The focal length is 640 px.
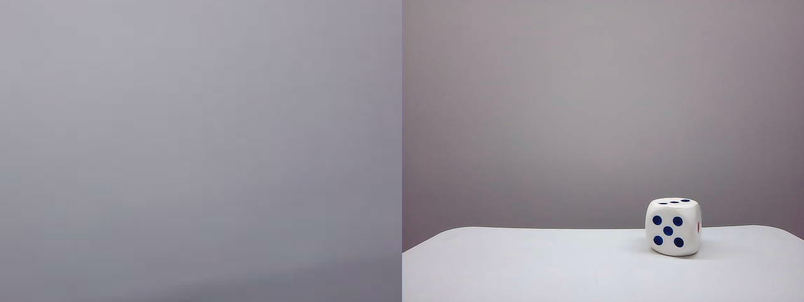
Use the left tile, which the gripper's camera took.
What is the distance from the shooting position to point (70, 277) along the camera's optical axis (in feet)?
2.943

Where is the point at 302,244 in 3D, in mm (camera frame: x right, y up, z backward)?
(138, -128, -884)

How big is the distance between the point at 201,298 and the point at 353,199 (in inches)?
10.22

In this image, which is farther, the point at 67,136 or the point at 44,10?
the point at 67,136

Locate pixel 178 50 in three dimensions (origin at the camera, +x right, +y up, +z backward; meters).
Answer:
(-0.026, 0.116, -0.735)

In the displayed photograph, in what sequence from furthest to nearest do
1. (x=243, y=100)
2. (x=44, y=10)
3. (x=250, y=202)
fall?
1. (x=250, y=202)
2. (x=243, y=100)
3. (x=44, y=10)

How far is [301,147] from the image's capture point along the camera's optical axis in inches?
31.80

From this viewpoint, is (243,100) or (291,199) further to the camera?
(291,199)

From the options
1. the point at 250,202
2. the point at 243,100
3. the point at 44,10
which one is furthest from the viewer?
the point at 250,202

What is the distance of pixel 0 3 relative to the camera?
698mm

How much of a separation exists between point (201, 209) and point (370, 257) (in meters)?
0.249

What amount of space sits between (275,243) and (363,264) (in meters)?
0.130

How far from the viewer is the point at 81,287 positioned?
2.976ft

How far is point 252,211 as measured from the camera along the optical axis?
852 mm

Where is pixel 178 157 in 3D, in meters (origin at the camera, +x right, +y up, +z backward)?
(-0.029, -0.008, -0.806)

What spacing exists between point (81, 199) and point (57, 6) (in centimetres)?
25.8

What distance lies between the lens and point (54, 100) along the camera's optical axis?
0.759m

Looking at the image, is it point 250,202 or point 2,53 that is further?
point 250,202

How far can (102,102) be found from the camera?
0.763 m

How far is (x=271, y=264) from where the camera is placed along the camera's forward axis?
2.950ft

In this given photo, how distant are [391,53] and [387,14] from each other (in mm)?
46

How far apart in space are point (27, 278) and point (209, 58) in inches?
16.32

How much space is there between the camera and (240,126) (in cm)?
78.8
